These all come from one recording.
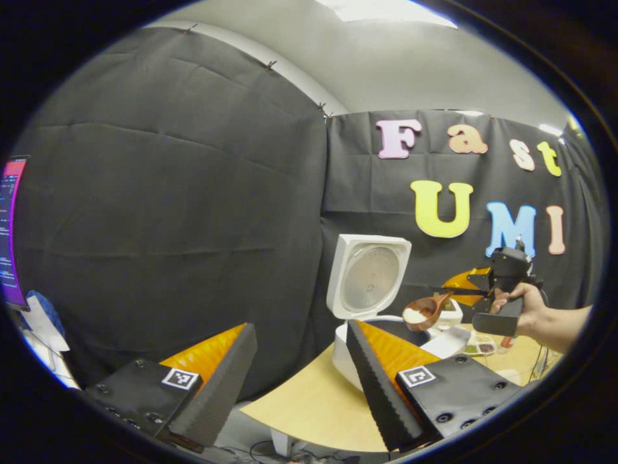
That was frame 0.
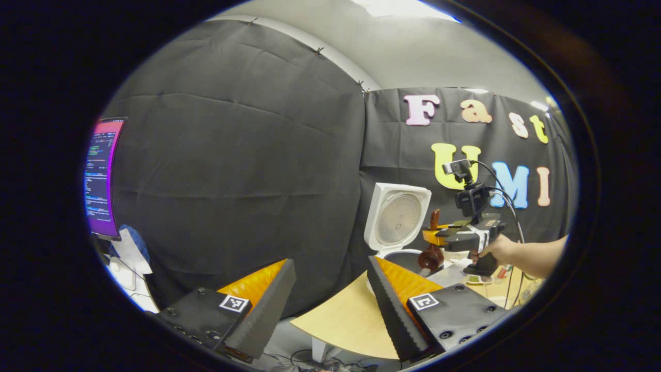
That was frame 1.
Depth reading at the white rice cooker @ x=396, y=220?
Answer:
The distance between the lens and the white rice cooker @ x=396, y=220 is 54.0 cm.
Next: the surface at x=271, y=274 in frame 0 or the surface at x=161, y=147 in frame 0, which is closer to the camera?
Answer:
In the comparison between the surface at x=271, y=274 in frame 0 and the surface at x=161, y=147 in frame 0, the closer to the camera is the surface at x=161, y=147 in frame 0.
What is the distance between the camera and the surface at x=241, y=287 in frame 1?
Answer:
The distance from the camera to the surface at x=241, y=287 in frame 1 is 8.2 cm.
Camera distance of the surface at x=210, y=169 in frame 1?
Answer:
The z-distance from the camera to the surface at x=210, y=169 in frame 1 is 47.5 cm.
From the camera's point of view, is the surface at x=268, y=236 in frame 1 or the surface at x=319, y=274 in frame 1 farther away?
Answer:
Ranking the surface at x=319, y=274 in frame 1 and the surface at x=268, y=236 in frame 1 by depth, the farther comes out as the surface at x=319, y=274 in frame 1.
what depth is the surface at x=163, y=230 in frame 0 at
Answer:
The picture puts the surface at x=163, y=230 in frame 0 at a depth of 50.7 cm.
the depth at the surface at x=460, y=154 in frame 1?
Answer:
The depth at the surface at x=460, y=154 in frame 1 is 81.7 cm.
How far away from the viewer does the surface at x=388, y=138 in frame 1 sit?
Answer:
The z-distance from the camera to the surface at x=388, y=138 in frame 1 is 115.2 cm.
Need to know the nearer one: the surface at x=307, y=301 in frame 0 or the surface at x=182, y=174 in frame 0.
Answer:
Between the surface at x=182, y=174 in frame 0 and the surface at x=307, y=301 in frame 0, the nearer to the camera turns out to be the surface at x=182, y=174 in frame 0.
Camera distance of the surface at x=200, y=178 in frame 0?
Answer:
The distance between the lens and the surface at x=200, y=178 in frame 0 is 60.2 cm.
